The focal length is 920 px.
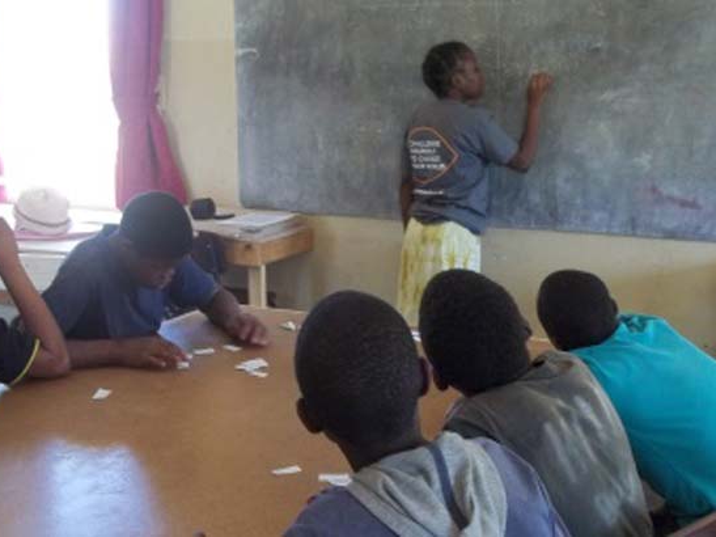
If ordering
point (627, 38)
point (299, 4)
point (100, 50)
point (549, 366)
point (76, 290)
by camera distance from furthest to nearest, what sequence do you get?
point (100, 50), point (299, 4), point (627, 38), point (76, 290), point (549, 366)

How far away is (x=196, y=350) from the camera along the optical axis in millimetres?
2379

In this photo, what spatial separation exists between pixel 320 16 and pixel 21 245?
174 centimetres

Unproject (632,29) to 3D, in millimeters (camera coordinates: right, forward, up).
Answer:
(1097, 3706, 954)

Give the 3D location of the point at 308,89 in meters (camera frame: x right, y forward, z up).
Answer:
(-0.24, 4.45, 0.87)

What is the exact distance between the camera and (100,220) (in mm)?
4763

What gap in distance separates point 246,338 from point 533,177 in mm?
1962

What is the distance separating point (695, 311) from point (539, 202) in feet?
2.56

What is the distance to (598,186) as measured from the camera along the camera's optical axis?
3.89 metres

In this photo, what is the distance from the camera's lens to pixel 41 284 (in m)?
3.94

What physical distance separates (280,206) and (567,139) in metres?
1.51

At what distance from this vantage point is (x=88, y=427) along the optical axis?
6.07 ft

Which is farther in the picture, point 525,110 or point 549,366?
point 525,110

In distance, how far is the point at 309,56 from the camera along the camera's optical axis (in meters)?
4.41

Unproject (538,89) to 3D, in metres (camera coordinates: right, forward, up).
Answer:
(0.75, 3.85, 0.74)

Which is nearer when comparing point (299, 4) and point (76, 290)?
point (76, 290)

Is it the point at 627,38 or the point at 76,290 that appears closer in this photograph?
the point at 76,290

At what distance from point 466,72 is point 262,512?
8.63ft

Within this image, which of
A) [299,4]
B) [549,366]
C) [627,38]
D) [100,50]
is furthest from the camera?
[100,50]

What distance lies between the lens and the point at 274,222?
4365mm

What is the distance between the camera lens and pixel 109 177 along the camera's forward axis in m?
5.32

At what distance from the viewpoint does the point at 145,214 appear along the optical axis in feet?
7.42

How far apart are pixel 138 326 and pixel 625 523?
4.73 ft
